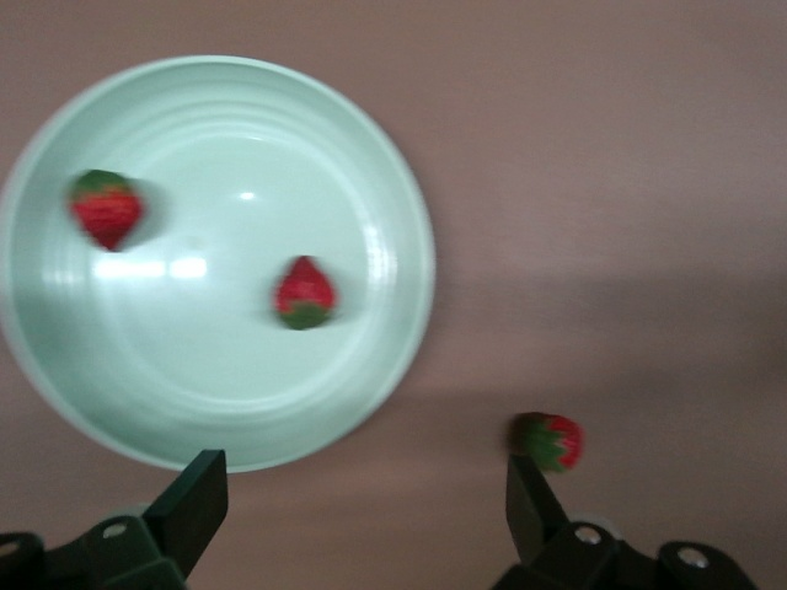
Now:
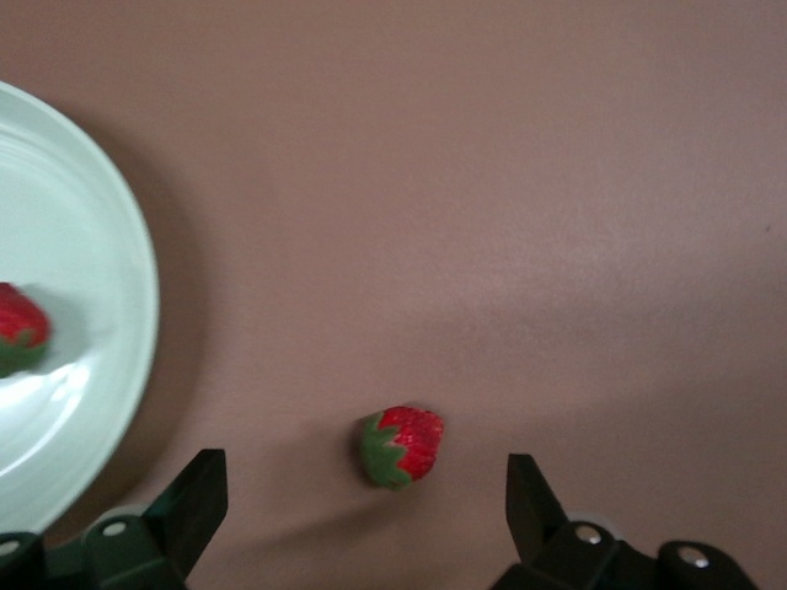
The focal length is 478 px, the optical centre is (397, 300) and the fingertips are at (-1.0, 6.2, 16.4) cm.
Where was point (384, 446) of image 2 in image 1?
[552, 444]
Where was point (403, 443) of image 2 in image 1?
[567, 446]
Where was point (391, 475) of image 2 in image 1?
[551, 464]
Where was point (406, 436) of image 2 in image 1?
[568, 442]
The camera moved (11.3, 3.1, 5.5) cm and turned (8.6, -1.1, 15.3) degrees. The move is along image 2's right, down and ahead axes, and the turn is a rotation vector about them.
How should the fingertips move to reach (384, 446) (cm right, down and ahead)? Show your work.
Same point in image 1: (552, 444)
Lens distortion: small
Corrected for the turn = (552, 444) rotated by (-8.6, 1.1, -15.3) degrees = (615, 476)
Shift in x = 615 - 384 = 231 px
Pixels from centre = 615 - 397 = 218 px
Depth = (focal length * move right - pixels from centre * move ahead) / shift = (478 * 11.3 - 218 * 5.5) / 231 = (5401.4 - 1199) / 231 = 4202.4 / 231 = 18.2 cm
Right of the camera = (x - centre x) * depth / focal length = (384 - 397) * 18.2 / 478 = -0.5 cm
Down from the camera = (y - centre y) * depth / focal length = (446 - 300) * 18.2 / 478 = 5.6 cm
Offset = (right, down, depth) - fingertips = (-0.5, 5.6, 18.2) - (-1.0, 6.2, 16.4) = (0.5, -0.6, 1.8) cm
Between the fingers? no
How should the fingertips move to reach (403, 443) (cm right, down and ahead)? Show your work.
Same point in image 1: (567, 446)
Lens distortion: small
Corrected for the turn = (567, 446) rotated by (-8.6, 1.1, -15.3) degrees = (631, 474)
Shift in x = 631 - 403 = 228 px
Pixels from centre = 631 - 397 = 234 px
Depth = (focal length * move right - pixels from centre * move ahead) / shift = (478 * 11.3 - 234 * 5.5) / 228 = (5401.4 - 1287) / 228 = 4114.4 / 228 = 18.0 cm
Right of the camera = (x - centre x) * depth / focal length = (403 - 397) * 18.0 / 478 = 0.2 cm
Down from the camera = (y - centre y) * depth / focal length = (443 - 300) * 18.0 / 478 = 5.4 cm
Offset = (right, down, depth) - fingertips = (0.2, 5.4, 18.0) - (-1.0, 6.2, 16.4) = (1.2, -0.8, 1.6) cm
Between the fingers? no
